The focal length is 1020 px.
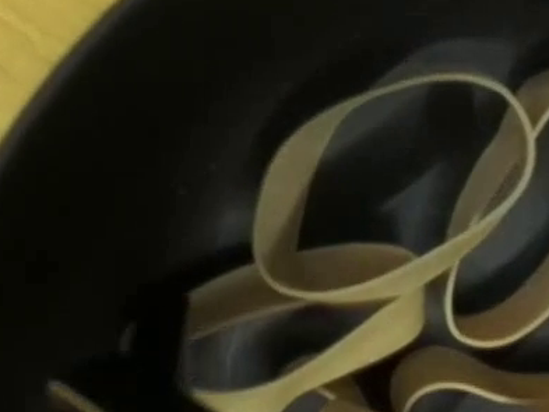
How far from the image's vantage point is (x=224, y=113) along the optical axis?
168mm

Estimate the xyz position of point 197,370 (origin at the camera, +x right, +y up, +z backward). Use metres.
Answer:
(-0.014, -0.030, -0.188)

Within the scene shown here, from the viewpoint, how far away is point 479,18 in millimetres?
169

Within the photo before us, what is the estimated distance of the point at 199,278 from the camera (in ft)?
0.607

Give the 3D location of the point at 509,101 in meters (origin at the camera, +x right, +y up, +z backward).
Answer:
(0.040, 0.018, -0.174)

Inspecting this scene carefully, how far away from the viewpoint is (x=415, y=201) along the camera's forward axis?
0.604 feet

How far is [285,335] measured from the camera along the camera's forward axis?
18.9 cm

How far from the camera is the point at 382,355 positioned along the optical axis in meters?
0.189

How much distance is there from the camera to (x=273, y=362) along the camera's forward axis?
19.0cm

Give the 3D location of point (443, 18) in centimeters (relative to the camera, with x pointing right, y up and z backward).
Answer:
(2.8, 3.1, -16.7)

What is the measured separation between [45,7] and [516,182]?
0.086 metres

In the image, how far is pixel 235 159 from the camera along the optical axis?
176 mm

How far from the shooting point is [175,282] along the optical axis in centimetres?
18.4
